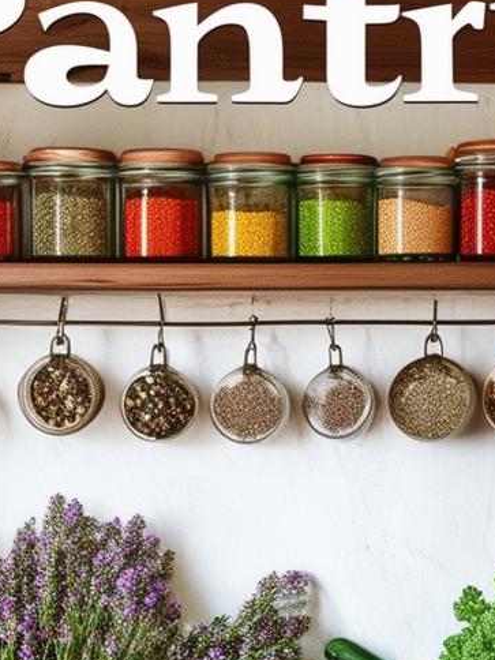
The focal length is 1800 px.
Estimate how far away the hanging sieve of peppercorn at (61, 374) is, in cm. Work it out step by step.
Edge pixels: (65, 298), (56, 436)
True size ~ 19.7 cm
Size in the image = sqrt((65 - 56)**2 + (436 - 298)**2) = 138 px
Distance = focal length * true size / size in the image = 1800 * 19.7 / 138 = 257.0 cm
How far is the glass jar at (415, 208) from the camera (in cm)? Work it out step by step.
Edge pixels: (415, 157), (415, 260)
True size ~ 13.4 cm
Size in the image = 260 - 157 = 103 px
Distance = focal length * true size / size in the image = 1800 * 13.4 / 103 = 234.2 cm
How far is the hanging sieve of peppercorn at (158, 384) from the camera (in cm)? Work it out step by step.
Edge pixels: (163, 303), (122, 416)
True size ~ 17.2 cm
Size in the image = sqrt((163 - 122)**2 + (416 - 303)**2) = 120 px
Distance = focal length * true size / size in the image = 1800 * 17.2 / 120 = 258.0 cm
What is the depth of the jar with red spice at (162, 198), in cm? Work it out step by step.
Edge pixels: (162, 149), (162, 260)
True size ~ 14.5 cm
Size in the image = 260 - 149 = 111 px
Distance = focal length * true size / size in the image = 1800 * 14.5 / 111 = 235.1 cm
